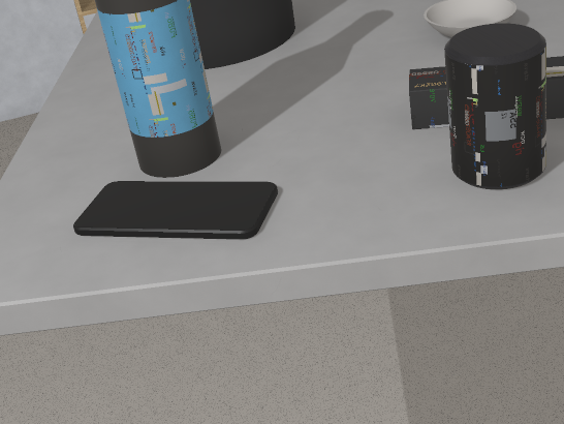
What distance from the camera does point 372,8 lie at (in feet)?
3.531

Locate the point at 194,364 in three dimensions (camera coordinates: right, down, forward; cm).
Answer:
(-19.0, 33.3, 194.5)

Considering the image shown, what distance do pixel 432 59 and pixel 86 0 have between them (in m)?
1.609

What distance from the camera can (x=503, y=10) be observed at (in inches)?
38.02

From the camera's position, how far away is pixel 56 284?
66.4 cm

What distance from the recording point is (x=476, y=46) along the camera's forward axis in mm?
646

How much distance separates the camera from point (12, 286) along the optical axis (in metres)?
0.670

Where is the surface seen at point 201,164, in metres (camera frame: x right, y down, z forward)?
(-0.071, -0.041, 0.783)

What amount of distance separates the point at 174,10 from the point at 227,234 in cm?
18.9

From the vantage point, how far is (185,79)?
0.743 meters

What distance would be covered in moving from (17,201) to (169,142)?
14.8cm

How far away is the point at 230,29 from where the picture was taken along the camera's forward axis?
3.175ft

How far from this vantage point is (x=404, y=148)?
0.761 metres

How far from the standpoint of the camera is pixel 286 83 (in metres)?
0.921

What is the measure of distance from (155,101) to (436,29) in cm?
35.5

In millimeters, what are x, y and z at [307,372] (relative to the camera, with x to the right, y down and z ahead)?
(53, 338, 1865)
